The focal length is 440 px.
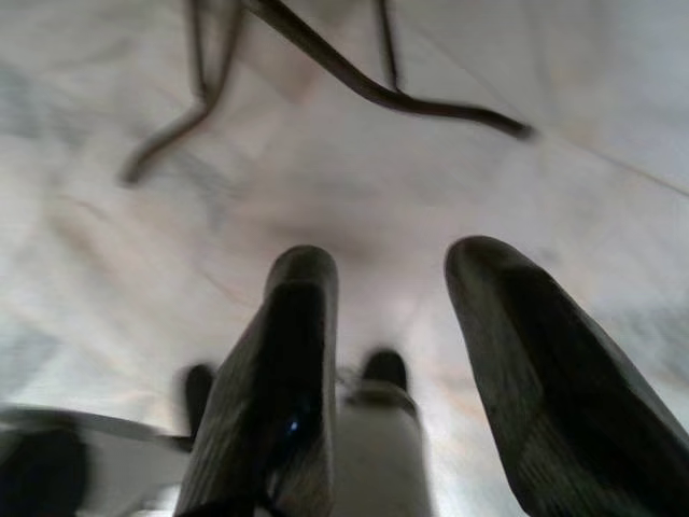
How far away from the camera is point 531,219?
61.2cm

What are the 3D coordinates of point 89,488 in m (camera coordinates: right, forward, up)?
(-0.188, 0.317, -0.171)

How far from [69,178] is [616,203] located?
3.039ft

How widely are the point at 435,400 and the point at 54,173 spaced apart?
0.797 metres

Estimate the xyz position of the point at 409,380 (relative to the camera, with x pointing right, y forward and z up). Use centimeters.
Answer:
(8.8, 59.6, -17.2)

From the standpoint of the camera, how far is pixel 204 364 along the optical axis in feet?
2.091

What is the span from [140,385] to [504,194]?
0.606m

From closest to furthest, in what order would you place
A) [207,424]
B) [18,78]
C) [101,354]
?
[207,424]
[101,354]
[18,78]

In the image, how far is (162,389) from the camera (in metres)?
0.641

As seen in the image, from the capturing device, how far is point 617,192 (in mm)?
608

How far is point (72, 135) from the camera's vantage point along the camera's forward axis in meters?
0.829

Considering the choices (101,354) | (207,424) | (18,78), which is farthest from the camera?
(18,78)

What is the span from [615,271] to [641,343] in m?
0.099

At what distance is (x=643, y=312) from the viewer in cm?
58.1

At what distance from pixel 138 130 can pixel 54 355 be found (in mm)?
416

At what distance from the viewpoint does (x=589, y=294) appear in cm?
59.1

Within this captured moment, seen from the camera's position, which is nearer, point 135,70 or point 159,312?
point 159,312

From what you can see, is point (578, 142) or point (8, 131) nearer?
point (578, 142)

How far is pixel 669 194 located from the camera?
1.968ft

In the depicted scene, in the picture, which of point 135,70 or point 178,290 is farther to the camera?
point 135,70

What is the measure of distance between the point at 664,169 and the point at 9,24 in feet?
3.752

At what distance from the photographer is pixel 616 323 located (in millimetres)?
583

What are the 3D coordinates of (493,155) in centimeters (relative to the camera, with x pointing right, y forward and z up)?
(21.7, 63.2, 14.6)
